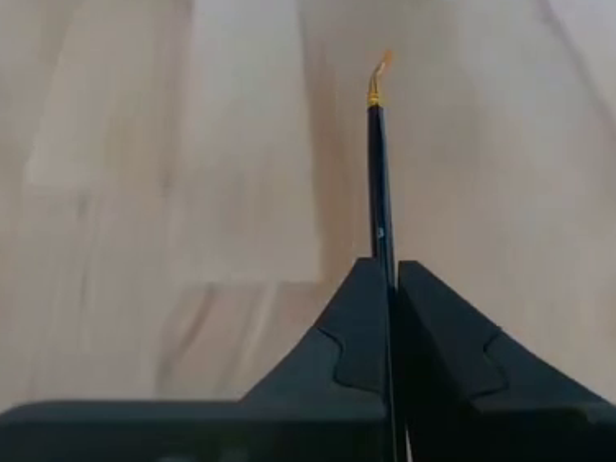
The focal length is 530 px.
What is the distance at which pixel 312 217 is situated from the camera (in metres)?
0.176

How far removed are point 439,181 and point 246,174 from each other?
7.0cm

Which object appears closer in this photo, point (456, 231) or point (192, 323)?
point (192, 323)

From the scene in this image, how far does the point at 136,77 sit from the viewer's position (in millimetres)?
202

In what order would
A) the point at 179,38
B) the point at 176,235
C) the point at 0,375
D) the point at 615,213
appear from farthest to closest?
1. the point at 179,38
2. the point at 615,213
3. the point at 176,235
4. the point at 0,375

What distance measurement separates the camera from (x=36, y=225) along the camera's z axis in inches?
6.39

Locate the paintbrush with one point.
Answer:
[379,163]

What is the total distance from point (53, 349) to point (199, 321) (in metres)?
0.037

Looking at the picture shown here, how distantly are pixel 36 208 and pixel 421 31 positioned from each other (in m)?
0.178

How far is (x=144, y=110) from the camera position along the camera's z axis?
194 millimetres

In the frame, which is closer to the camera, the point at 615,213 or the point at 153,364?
the point at 153,364

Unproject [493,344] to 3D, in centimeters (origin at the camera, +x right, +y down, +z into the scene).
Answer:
(2.5, 1.5, 6.9)

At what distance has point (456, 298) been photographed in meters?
0.086

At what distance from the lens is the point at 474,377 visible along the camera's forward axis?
0.062m

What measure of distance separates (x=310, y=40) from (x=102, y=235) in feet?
0.405

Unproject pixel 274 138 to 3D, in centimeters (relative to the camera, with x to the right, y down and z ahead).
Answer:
(-1.2, -3.4, 19.4)

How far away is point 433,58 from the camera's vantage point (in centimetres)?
23.4

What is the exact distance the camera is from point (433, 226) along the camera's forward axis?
18.0cm
